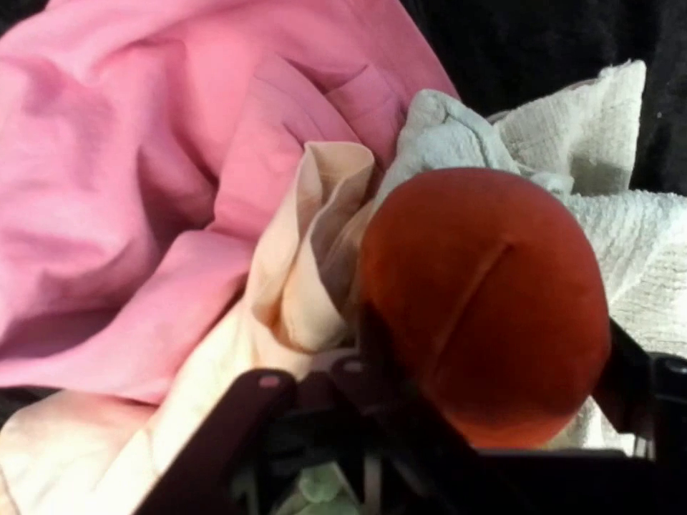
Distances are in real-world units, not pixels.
Compute the norm of the vector from point [476, 401] to point [558, 213].
56mm
how far away is point [476, 401] from the camera in this shot
132mm
Is point [172, 83] at less than 400mm from the camera?
yes
Does point [482, 396] sit beyond the 310mm mark from the camera?
no
Point [15, 179] from point [172, 83], distance?
67mm
